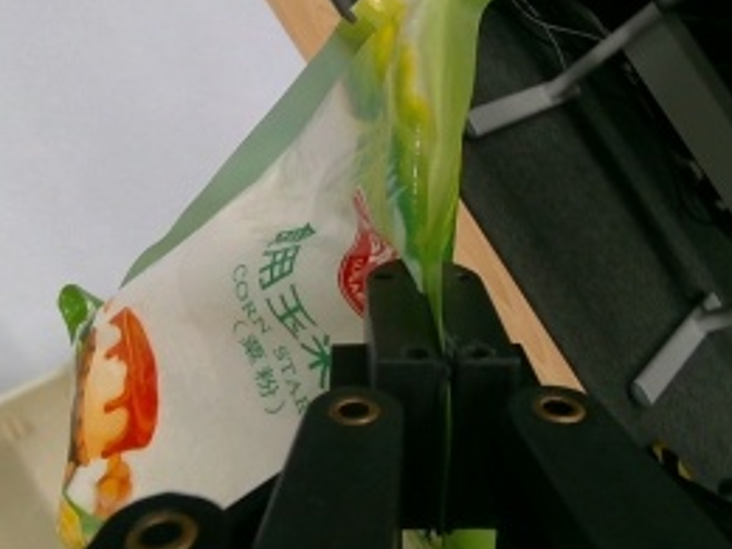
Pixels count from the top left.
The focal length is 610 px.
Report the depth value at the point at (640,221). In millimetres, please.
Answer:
approx. 1736 millimetres
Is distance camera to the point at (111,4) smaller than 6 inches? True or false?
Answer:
false
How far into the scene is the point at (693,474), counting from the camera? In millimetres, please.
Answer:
approx. 1498 millimetres
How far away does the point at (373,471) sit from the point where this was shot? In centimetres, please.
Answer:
approx. 6.1 centimetres
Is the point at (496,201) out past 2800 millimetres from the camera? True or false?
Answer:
false
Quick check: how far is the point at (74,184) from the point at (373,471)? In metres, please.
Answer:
approx. 0.308 metres
